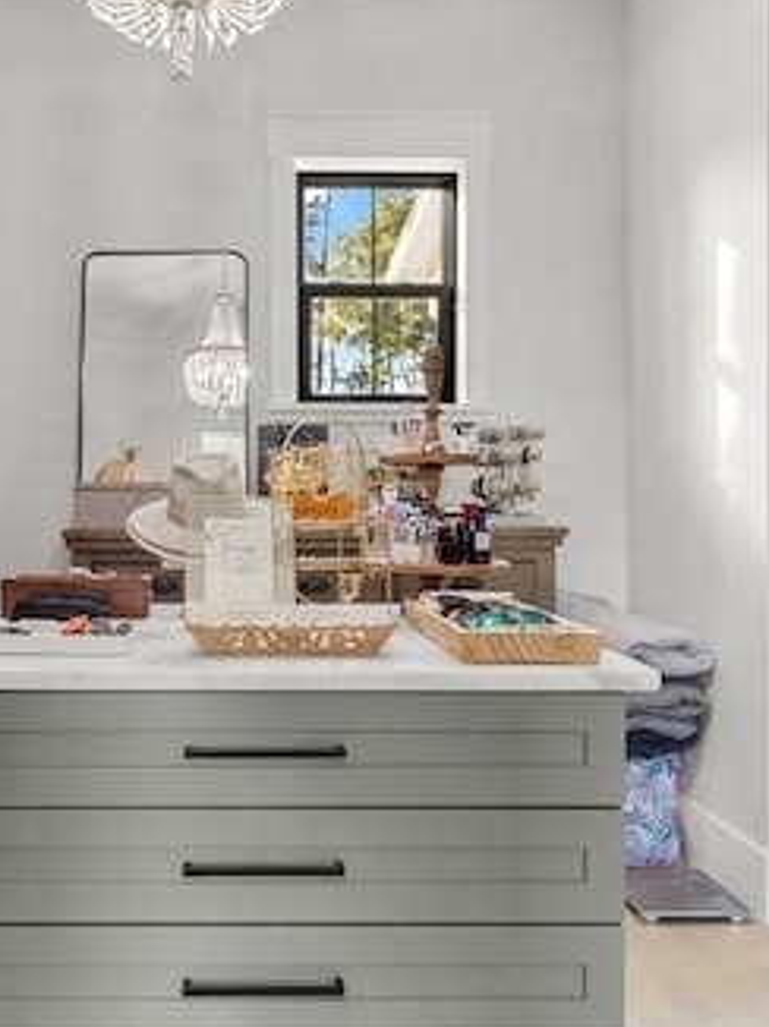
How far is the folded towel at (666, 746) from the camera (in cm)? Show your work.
Edge pixels: (626, 742), (696, 744)
Actual size ≈ 19.7 cm
Size in pixels = √((696 − 626)² + (744 − 742)²) = 70 px
Focal length ≈ 1260 px
Distance = focal length × actual size ÷ size in pixels = 1260 × 19.7 ÷ 70 = 354.6 cm
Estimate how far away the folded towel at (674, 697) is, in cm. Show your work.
Edge pixels: (630, 700), (708, 697)
Actual size ≈ 21.7 cm
Size in pixels = √((708 − 630)² + (700 − 697)²) = 78 px
Distance = focal length × actual size ÷ size in pixels = 1260 × 21.7 ÷ 78 = 350.5 cm
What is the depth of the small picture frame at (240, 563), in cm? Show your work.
Edge pixels: (240, 495), (240, 616)
Actual size ≈ 18.1 cm
Size in pixels = 616 − 495 = 121 px
Distance = focal length × actual size ÷ size in pixels = 1260 × 18.1 ÷ 121 = 188.5 cm
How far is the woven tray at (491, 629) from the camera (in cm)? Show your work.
Edge pixels: (414, 627), (601, 634)
Actual size ≈ 25.1 cm
Size in pixels = √((601 − 414)² + (634 − 627)²) = 187 px
Distance = focal length × actual size ÷ size in pixels = 1260 × 25.1 ÷ 187 = 169.1 cm
